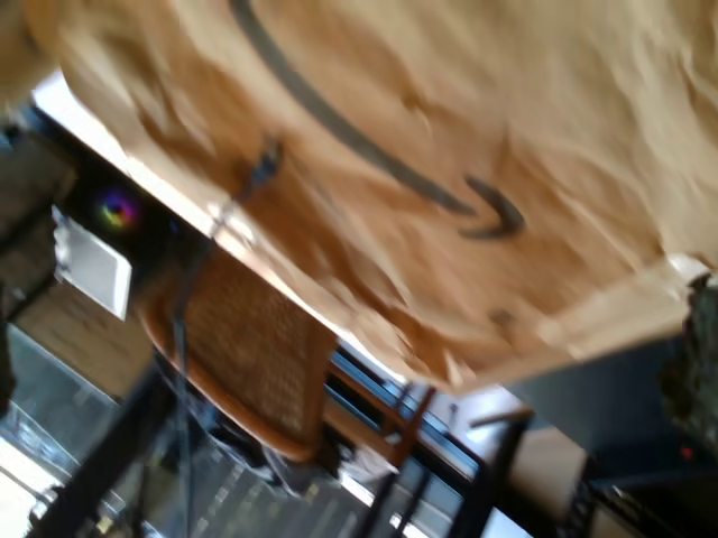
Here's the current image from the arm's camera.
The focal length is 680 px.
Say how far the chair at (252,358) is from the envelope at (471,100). Approximately 119.3 cm.
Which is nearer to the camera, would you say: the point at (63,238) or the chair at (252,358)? The chair at (252,358).
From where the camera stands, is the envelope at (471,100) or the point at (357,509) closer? The envelope at (471,100).
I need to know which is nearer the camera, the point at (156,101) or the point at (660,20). The point at (660,20).
